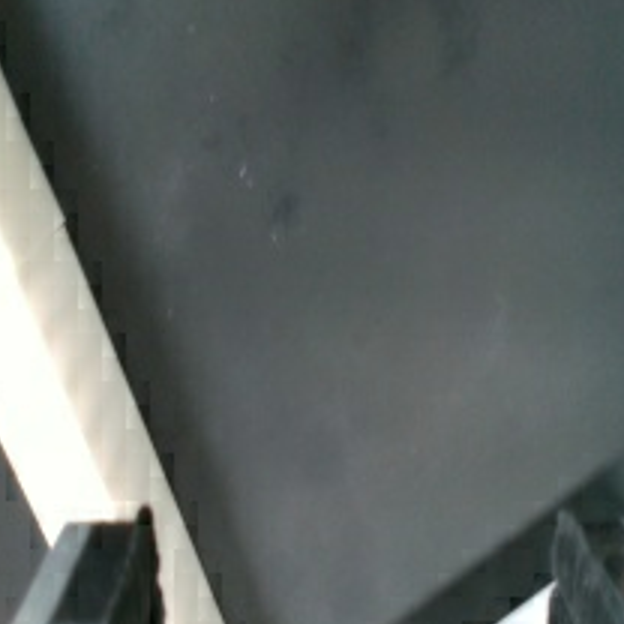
how far is it the point at (247,496) to the point at (181,262)
Answer in inches. No need to be exact. Reply in plain English. Roughly 2 inches in a straight line.
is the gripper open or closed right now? it's open, with its two fingers wide apart.
How far away does the white strip at (73,334) sit from the point where this was shot (inches)? No need to be exact. Reply in plain English. It's about 6 inches away.
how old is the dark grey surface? i can't tell its age from a photo.
Pick the farther one: the point at (73,7) or the point at (247,496). Reply in plain English. The point at (247,496) is further away.
So how far away from us is the point at (181,262) in this picture (inches)? No need to be exact. Reply in plain English. The depth is 6 inches.
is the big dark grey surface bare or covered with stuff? mostly bare, just a few small marks
